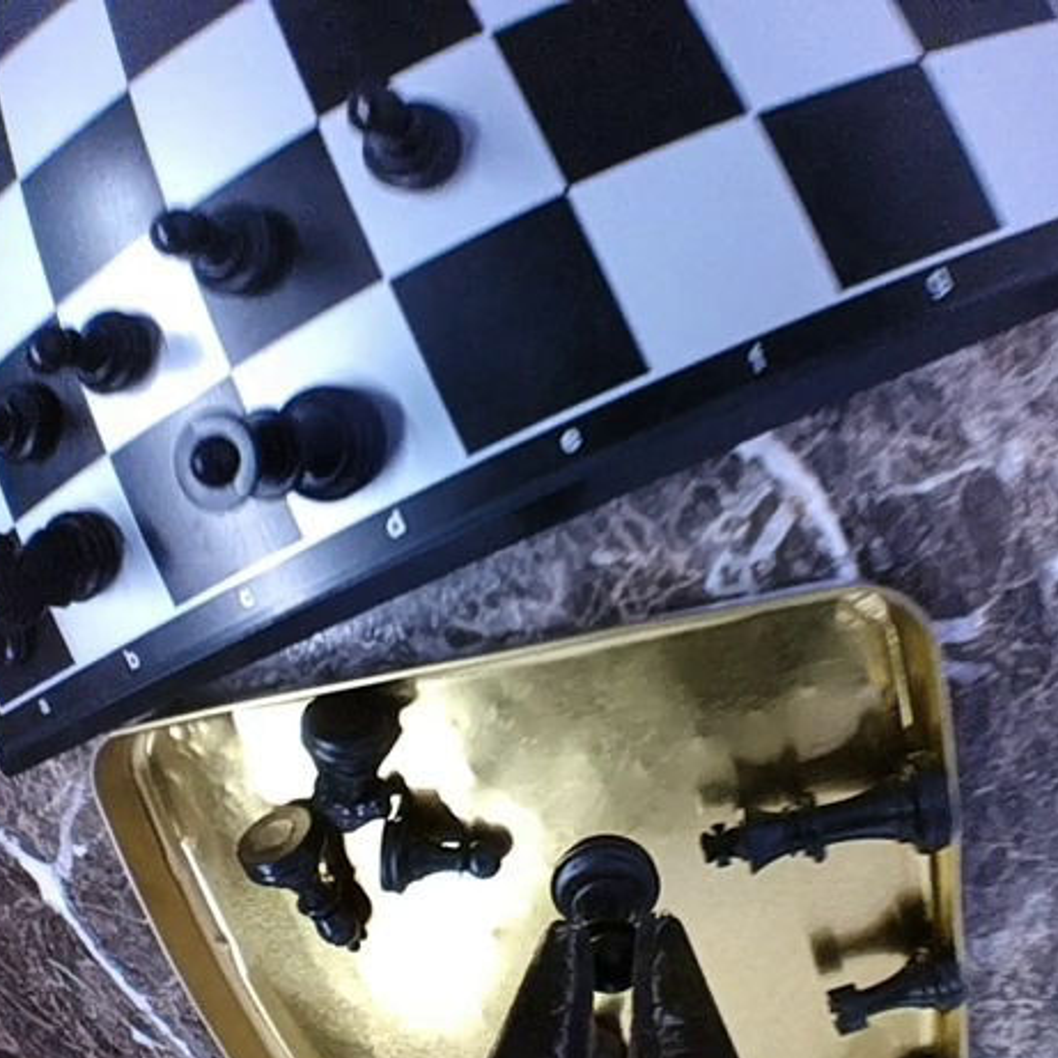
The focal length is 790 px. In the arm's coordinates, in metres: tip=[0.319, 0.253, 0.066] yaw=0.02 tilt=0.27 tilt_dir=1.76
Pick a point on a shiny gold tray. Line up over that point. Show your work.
Shiny gold tray: pixel (678, 712)
Spot straight below the gripper: (611, 952)
Offset right in the image ≈ 0.009 m
Offset up in the image ≈ 0.013 m
Image right, in the arm's axes = (cos(yaw), sin(yaw)) = (cos(0.02), sin(0.02)) = (1.000, 0.020)
Image up, in the arm's axes = (-sin(yaw), cos(yaw)) = (-0.020, 1.000)
Move = offset right · image right + offset up · image up = 0.009 · (1.000, 0.020) + 0.013 · (-0.020, 1.000) = (0.009, 0.013) m
Goal = tip + move = (0.319, 0.253) + (0.009, 0.013) = (0.328, 0.266) m
Distance to move = √(0.009² + 0.013²) = 0.016 m
Lined up to begin with (within 0.02 m)? 0.016 < 0.02, so yes
